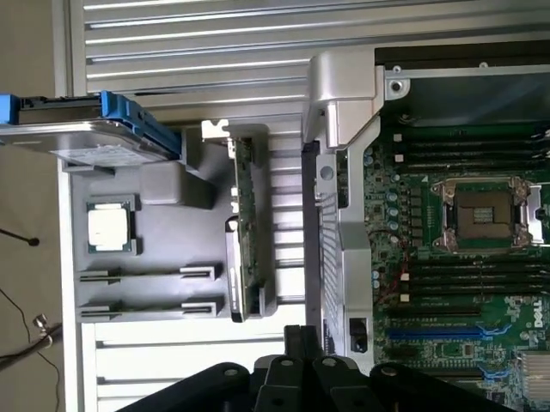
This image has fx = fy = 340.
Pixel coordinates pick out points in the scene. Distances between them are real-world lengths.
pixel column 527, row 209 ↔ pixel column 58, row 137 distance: 0.42 m
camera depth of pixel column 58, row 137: 0.24 m
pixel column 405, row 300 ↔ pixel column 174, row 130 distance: 0.28 m
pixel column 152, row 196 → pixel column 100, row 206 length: 0.17 m
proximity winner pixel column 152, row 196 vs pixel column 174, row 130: pixel column 152, row 196
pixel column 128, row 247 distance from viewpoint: 0.36 m
